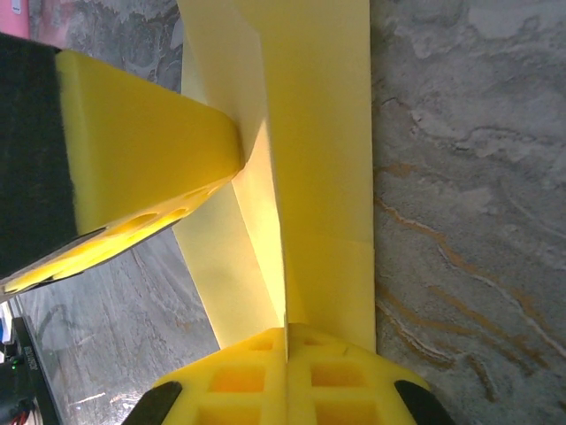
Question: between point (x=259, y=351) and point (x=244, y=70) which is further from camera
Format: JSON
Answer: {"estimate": "point (x=244, y=70)"}

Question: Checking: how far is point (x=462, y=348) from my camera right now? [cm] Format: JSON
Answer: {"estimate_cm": 6.9}

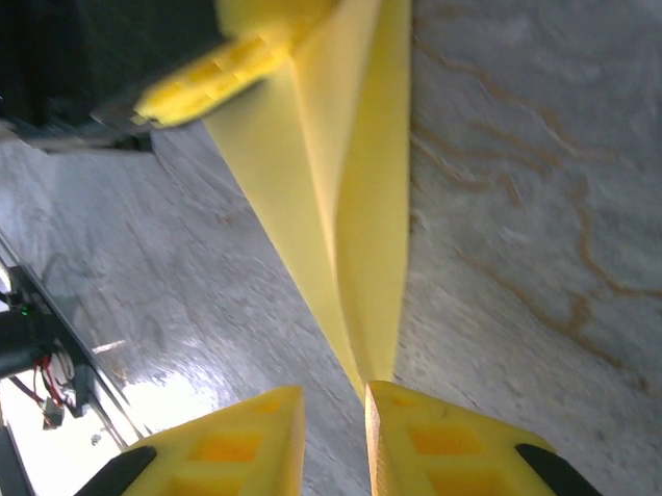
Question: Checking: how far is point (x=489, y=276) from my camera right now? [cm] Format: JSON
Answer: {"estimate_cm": 10.0}

